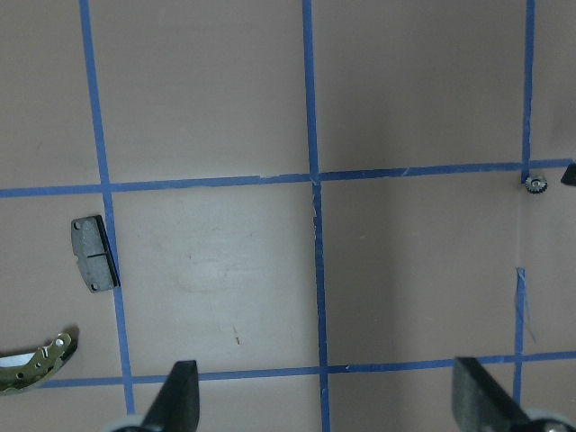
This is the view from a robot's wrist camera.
Tell me the distance from the viewpoint to the spot at pixel x=511, y=19.
Answer: 45.4 cm
I'd like the distance from the camera to the spot at pixel x=147, y=112.
Answer: 46.5 cm
Could you estimate how far the spot at pixel x=265, y=216 is from the camera?
Answer: 48.5 cm
How far off is the spot at pixel x=108, y=341 from whoever took this picture?
Answer: 50.7 cm
How far away does the spot at pixel x=395, y=287 sit from the point where this was shot?
Answer: 50.1 cm
Give me the depth of the spot at pixel x=526, y=388.
Answer: 52.3 cm
